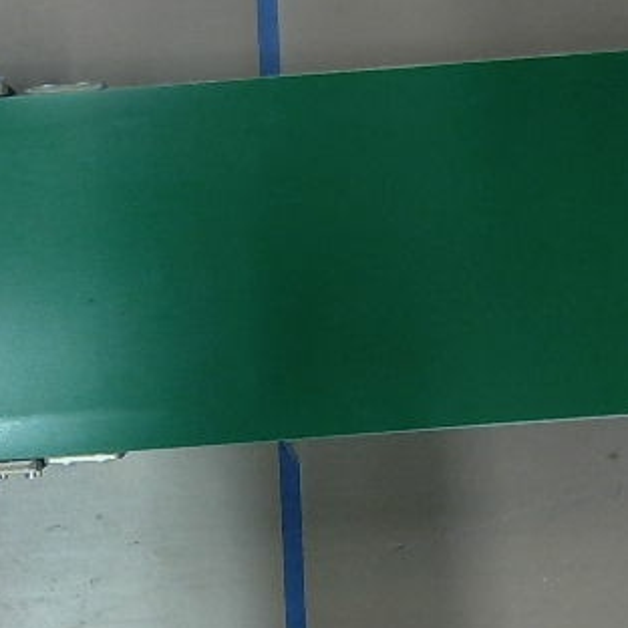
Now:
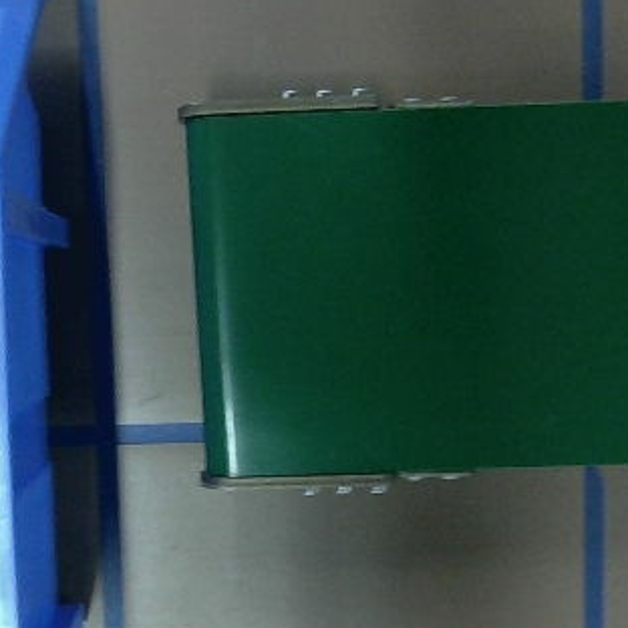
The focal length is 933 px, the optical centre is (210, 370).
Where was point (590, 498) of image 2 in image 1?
[286, 478]
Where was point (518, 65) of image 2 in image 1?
[195, 51]
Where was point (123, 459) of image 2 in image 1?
out of view
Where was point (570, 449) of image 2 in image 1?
[213, 430]
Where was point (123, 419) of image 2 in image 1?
out of view
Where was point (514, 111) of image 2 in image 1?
[140, 95]
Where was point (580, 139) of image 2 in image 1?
[207, 121]
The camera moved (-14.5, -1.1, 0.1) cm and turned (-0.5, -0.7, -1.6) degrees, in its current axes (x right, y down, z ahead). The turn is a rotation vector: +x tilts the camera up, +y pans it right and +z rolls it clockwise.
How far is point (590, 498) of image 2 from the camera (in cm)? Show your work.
Same point in image 1: (286, 478)
Lens distortion: small
With the camera's turn undone = (286, 478) rotated by (0.5, 0.7, 1.6) degrees = (294, 472)
Parallax in x = 294 - 590 = -296 px
Pixels from centre = 294 - 210 = 84 px
Depth = (focal length * move right - pixels from centre * move ahead) / parallax = (933 * (-14.5) - 84 * 0.1) / (-296) = (-13528.5 - 8.4) / (-296) = -13536.9 / (-296) = 45.7 cm
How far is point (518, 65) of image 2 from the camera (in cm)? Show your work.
Same point in image 1: (195, 51)
Lens distortion: small
With the camera's turn undone = (195, 51) rotated by (0.5, 0.7, 1.6) degrees = (215, 42)
Parallax in x = 215 - 518 = -303 px
Pixels from centre = 215 - 210 = 5 px
Depth = (focal length * move right - pixels from centre * move ahead) / parallax = (933 * (-14.5) - 5 * 0.1) / (-303) = (-13528.5 - 0.5) / (-303) = -13529 / (-303) = 44.7 cm
